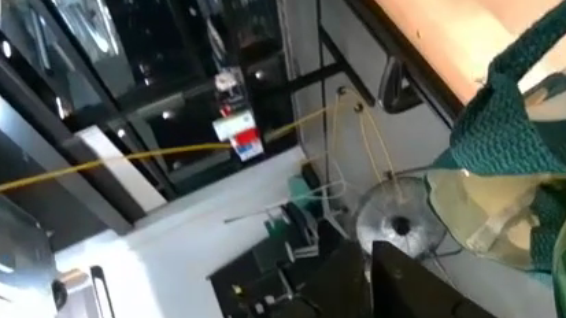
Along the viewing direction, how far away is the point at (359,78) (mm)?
2830 mm
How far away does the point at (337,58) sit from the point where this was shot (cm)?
305.6 cm
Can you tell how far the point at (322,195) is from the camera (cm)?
481.9 cm
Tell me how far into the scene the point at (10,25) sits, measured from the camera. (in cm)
317.7 cm
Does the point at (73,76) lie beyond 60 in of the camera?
yes
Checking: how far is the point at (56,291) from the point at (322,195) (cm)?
268.1 cm
